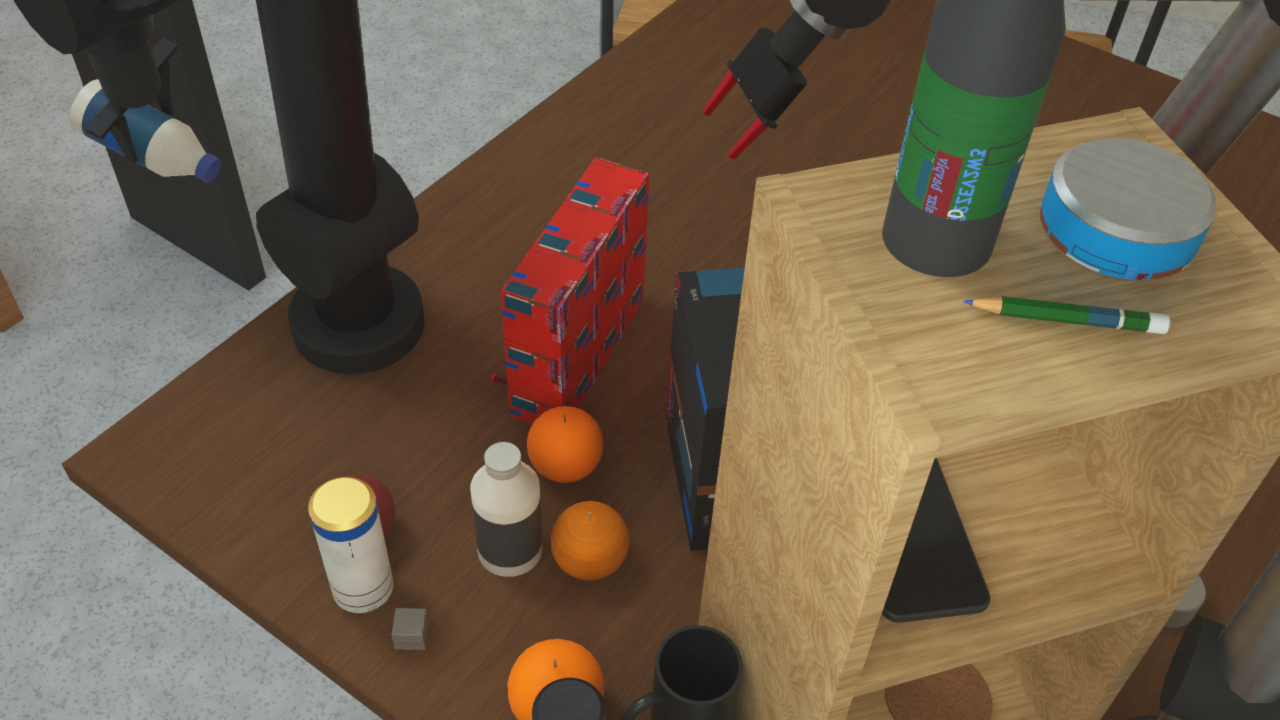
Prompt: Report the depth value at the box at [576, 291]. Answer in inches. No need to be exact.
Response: Approx. 44 inches

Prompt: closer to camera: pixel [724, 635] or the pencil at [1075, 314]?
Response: The pencil at [1075, 314]

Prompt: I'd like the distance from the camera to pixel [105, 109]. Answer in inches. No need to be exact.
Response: Approx. 49 inches

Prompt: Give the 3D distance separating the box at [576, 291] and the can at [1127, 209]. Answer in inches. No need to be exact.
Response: Approx. 22 inches

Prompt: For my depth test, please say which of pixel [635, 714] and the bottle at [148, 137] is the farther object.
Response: The bottle at [148, 137]

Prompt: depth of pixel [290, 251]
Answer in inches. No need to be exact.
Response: Approx. 46 inches

